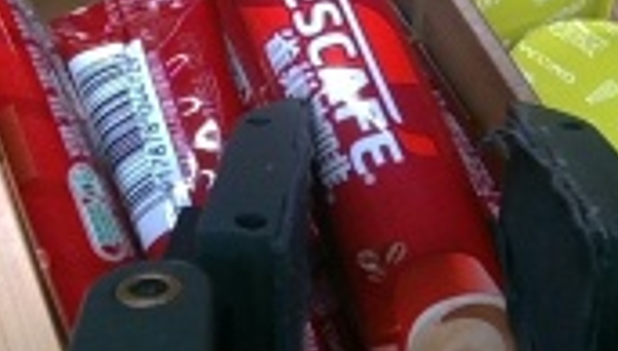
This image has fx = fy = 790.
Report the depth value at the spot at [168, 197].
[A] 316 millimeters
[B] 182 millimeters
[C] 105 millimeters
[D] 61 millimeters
C

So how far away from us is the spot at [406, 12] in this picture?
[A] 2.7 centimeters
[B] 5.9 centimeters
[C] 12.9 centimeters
C

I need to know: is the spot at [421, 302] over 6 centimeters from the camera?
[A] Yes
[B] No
A

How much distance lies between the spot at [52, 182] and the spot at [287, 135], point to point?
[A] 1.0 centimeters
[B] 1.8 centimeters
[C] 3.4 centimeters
C

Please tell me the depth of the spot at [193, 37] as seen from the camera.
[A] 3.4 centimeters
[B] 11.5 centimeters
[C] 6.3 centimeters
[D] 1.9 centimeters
B

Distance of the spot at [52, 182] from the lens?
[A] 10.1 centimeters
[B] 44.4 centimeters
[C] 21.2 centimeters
A

